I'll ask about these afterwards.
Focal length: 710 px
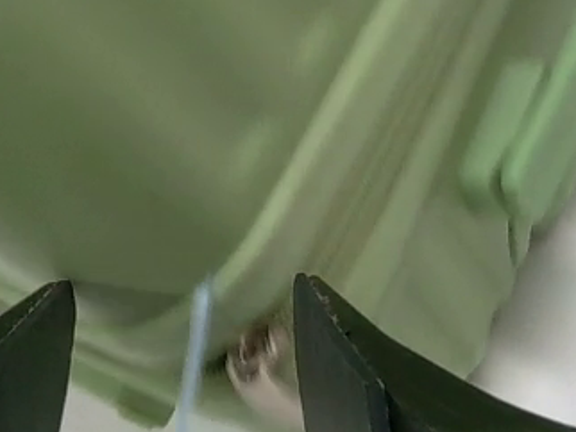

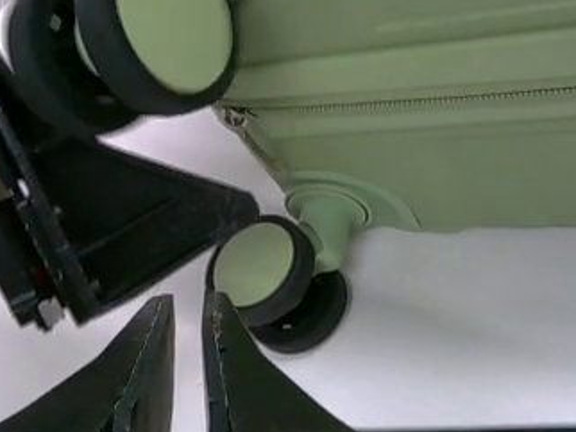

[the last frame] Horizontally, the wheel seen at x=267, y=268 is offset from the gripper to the right.
